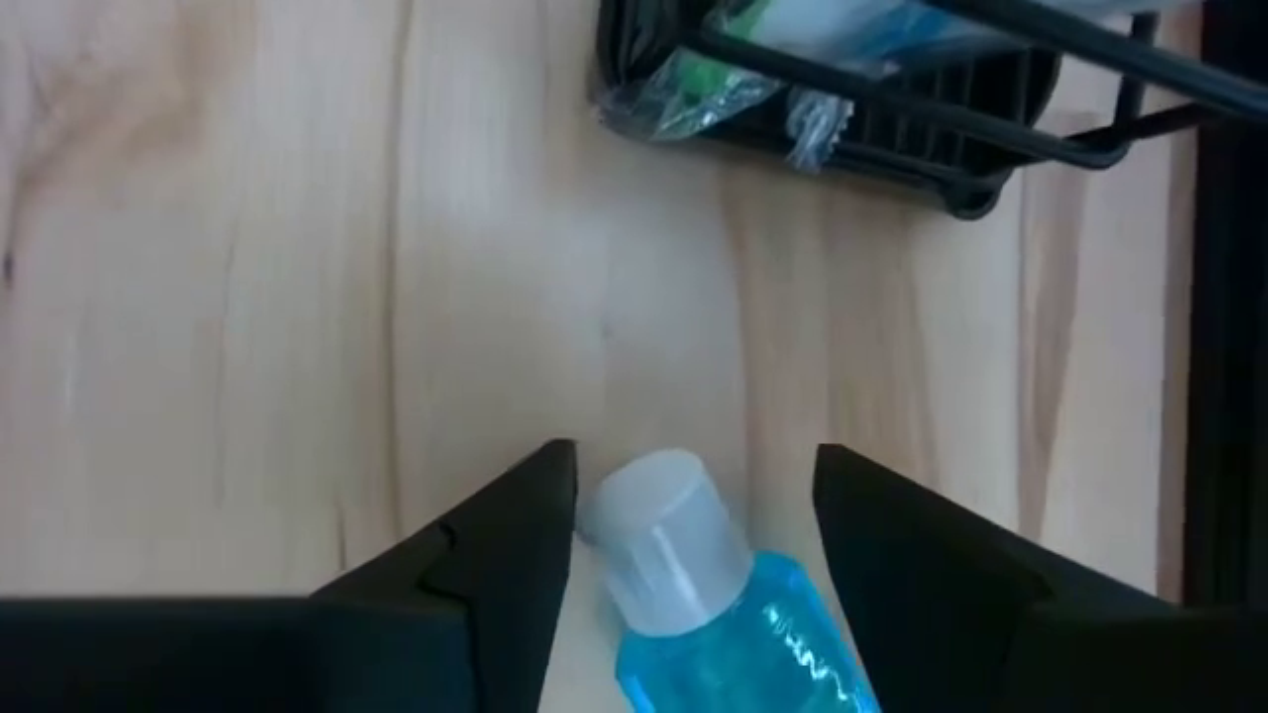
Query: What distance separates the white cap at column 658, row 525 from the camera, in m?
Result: 0.104 m
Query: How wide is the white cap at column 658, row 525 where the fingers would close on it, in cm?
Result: 2.3 cm
